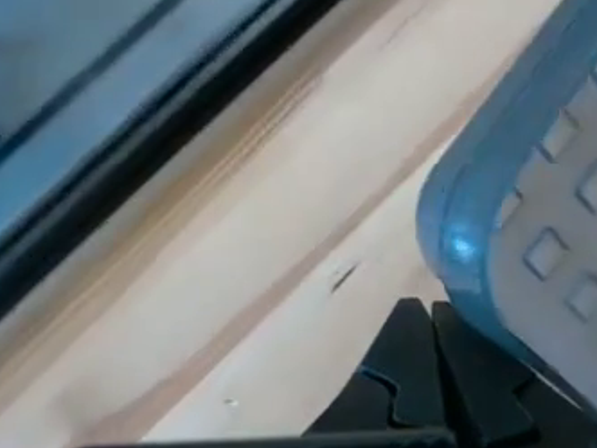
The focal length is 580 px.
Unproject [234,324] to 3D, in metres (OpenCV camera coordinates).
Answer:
(-0.024, 0.040, 0.237)

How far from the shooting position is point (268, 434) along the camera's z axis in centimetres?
21.3

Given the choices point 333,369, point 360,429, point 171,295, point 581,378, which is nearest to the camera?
point 360,429

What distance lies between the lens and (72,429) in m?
0.25

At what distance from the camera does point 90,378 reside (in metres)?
0.26

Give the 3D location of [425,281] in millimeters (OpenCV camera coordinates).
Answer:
(47, 21, 212)

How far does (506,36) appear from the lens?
0.24 metres

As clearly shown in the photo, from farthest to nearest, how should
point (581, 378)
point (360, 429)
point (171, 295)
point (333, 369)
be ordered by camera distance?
point (171, 295)
point (333, 369)
point (581, 378)
point (360, 429)

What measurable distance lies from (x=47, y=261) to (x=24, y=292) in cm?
1.8

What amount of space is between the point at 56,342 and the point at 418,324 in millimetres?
222

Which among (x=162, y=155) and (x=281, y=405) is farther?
(x=162, y=155)

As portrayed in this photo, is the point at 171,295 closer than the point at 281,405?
No

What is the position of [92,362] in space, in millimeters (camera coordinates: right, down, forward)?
(-85, 59, 261)

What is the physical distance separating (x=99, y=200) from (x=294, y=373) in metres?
0.13

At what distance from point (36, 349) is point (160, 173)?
9.5 cm

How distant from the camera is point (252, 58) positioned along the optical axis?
0.923 feet

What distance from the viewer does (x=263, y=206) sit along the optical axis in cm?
25.5

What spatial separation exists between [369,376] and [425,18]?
0.739ft

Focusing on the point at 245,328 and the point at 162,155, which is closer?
the point at 245,328

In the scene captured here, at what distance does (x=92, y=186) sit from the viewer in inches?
11.12

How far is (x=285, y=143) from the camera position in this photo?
0.26 m

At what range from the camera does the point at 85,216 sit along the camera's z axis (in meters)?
0.29

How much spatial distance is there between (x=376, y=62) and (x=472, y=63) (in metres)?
0.04
